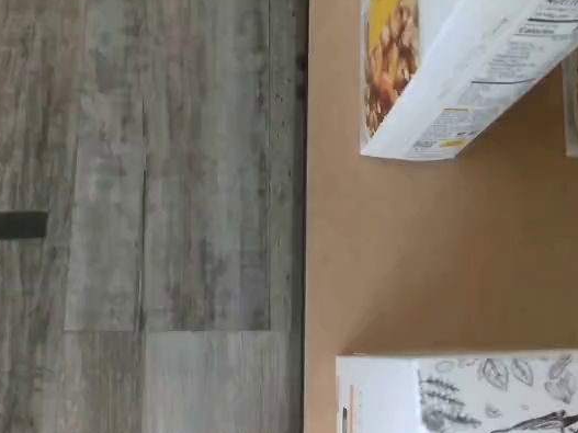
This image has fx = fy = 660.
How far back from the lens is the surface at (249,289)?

Looks like 45.2 cm.

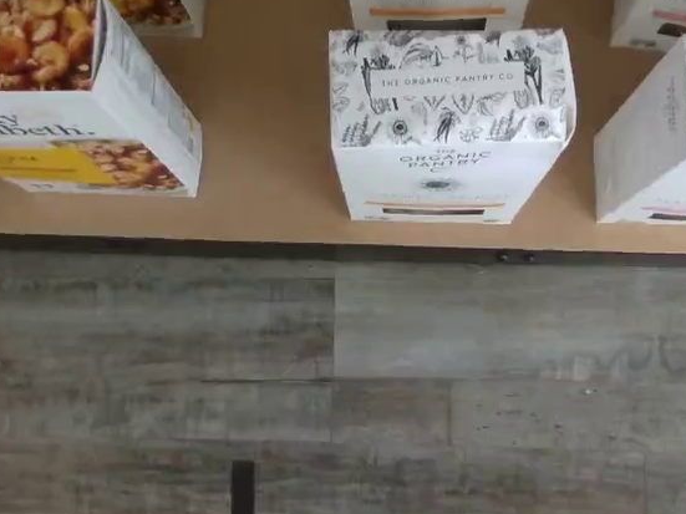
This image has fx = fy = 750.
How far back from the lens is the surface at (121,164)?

Looks like 49.1 cm.

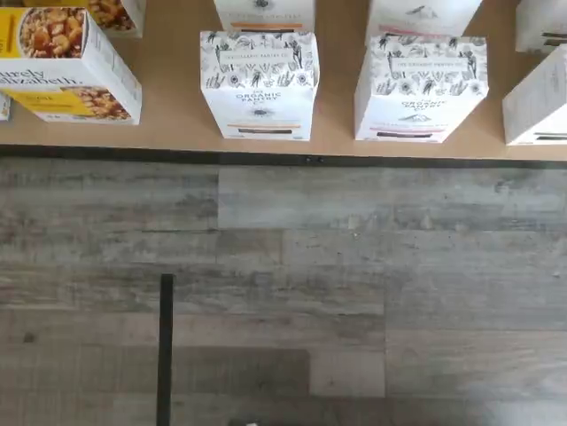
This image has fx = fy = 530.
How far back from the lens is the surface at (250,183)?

Looks like 80.7 cm.

